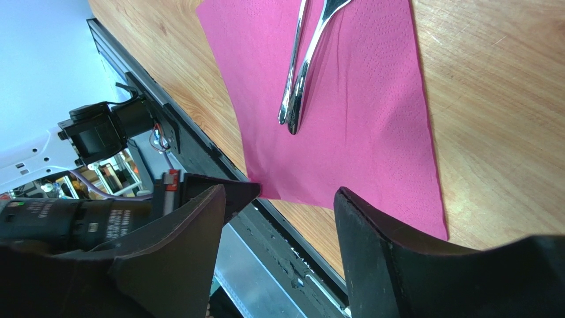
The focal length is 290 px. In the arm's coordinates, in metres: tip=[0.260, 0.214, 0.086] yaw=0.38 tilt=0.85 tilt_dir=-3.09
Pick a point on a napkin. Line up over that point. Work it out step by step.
Napkin: pixel (359, 148)
Going straight down, the gripper lands at: (360, 138)
Error right in the image ≈ 0.001 m
Error up in the image ≈ -0.008 m
Image right, in the arm's axes = (cos(yaw), sin(yaw)) = (cos(0.38), sin(0.38)) = (0.929, 0.371)
Image up, in the arm's axes = (-sin(yaw), cos(yaw)) = (-0.371, 0.929)
Move = error right × image right + error up × image up = 0.001 × (0.929, 0.371) + (-0.008) × (-0.371, 0.929) = (0.004, -0.007) m
Goal = tip + move = (0.260, 0.214) + (0.004, -0.007) = (0.264, 0.207) m
Length of the move = √(0.004² + (-0.007)²) = 0.008 m
Already lined up (within 0.02 m)? 0.008 < 0.02, so yes
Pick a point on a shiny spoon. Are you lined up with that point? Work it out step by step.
Shiny spoon: pixel (283, 109)
Going straight down, the gripper lands at: (360, 138)
Error right in the image ≈ -0.073 m
Error up in the image ≈ -0.004 m
Image right, in the arm's axes = (cos(yaw), sin(yaw)) = (cos(0.38), sin(0.38)) = (0.929, 0.371)
Image up, in the arm's axes = (-sin(yaw), cos(yaw)) = (-0.371, 0.929)
Move = error right × image right + error up × image up = -0.073 × (0.929, 0.371) + (-0.004) × (-0.371, 0.929) = (-0.066, -0.031) m
Goal = tip + move = (0.260, 0.214) + (-0.066, -0.031) = (0.194, 0.183) m
Length of the move = √((-0.066)² + (-0.031)²) = 0.073 m
Lined up (within 0.02 m)? 0.073 ≥ 0.02, so no
